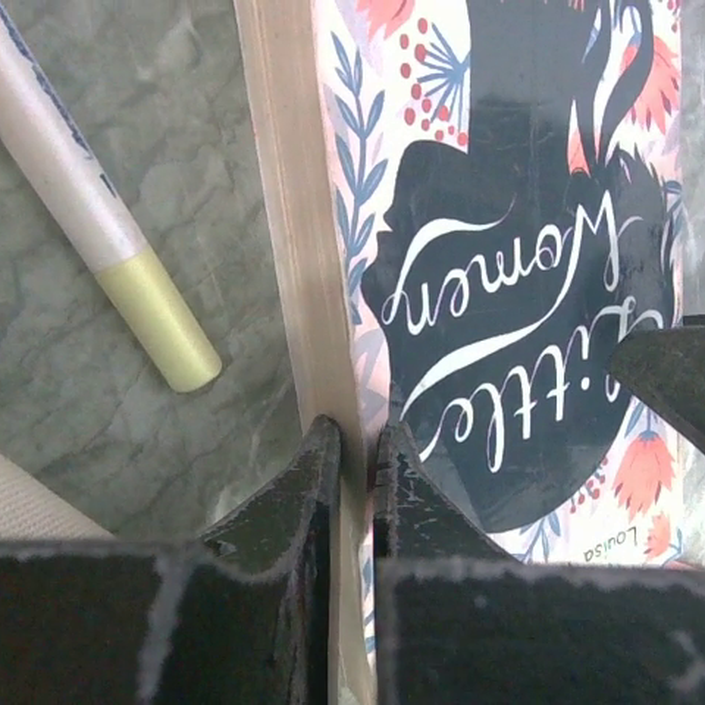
Q: Suppose the book near <536, 294> slid a tiny bit right within the picture. Would its on-screen distance from the white pen near <52, 160> grow?
A) no
B) yes
A: B) yes
Q: To set a cup down right next to the white pen near <52, 160>, which side of the image should it go on, right or left?
A) left
B) right
A: A) left
Q: Treated as a south-up map, would the white pen near <52, 160> lie to the north of the book near <536, 294>?
A) yes
B) no
A: B) no
